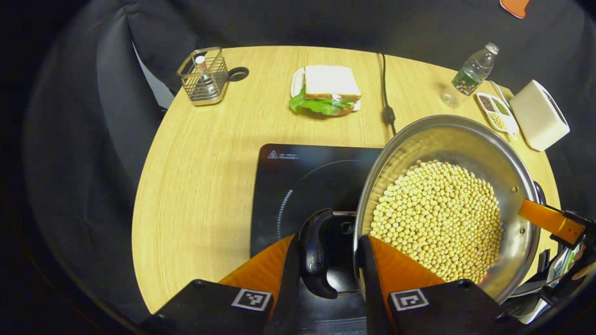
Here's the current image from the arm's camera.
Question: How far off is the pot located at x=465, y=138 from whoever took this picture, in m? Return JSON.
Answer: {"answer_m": 0.192}

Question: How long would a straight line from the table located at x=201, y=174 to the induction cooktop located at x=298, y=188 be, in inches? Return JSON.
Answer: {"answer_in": 6.8}

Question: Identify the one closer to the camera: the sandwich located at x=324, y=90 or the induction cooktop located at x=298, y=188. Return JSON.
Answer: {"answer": "induction cooktop"}

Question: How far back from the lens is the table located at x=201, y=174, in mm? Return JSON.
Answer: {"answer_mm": 318}

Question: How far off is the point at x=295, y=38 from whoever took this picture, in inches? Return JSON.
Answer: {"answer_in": 20.1}

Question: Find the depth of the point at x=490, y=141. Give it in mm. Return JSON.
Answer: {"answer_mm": 174}

